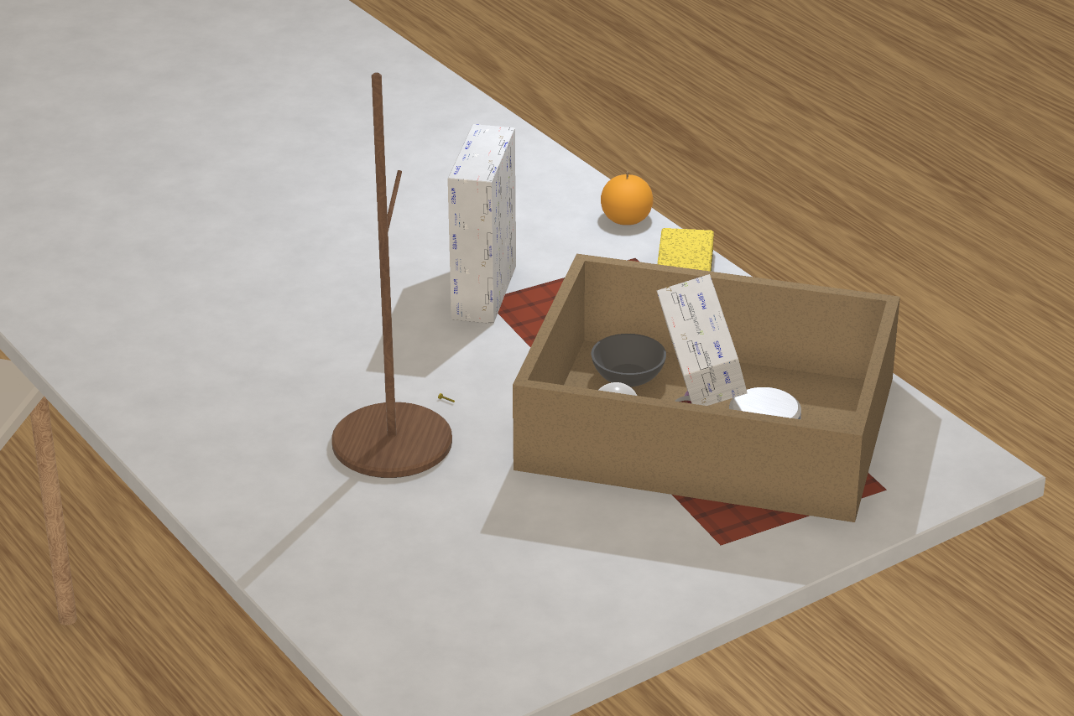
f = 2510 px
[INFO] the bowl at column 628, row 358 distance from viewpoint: 3.1m
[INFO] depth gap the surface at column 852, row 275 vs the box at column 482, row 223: 1.7m
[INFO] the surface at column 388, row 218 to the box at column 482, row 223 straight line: 0.3m
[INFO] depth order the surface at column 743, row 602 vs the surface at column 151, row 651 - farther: the surface at column 151, row 651
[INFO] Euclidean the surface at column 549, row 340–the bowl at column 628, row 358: 0.2m
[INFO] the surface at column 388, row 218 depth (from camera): 2.8m
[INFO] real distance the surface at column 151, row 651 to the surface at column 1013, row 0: 2.9m
